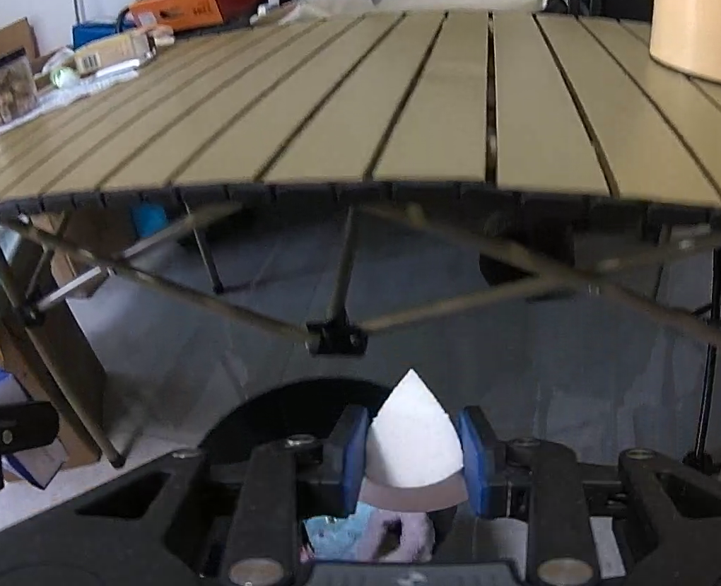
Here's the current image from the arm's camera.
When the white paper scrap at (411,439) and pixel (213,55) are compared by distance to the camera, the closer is the white paper scrap at (411,439).
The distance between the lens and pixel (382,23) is 63.0 centimeters.
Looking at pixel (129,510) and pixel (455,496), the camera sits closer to pixel (129,510).
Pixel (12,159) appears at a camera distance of 42.0 centimeters.
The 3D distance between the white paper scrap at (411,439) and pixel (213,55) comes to 61.6 centimeters.
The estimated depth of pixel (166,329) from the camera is 99.1 centimeters.
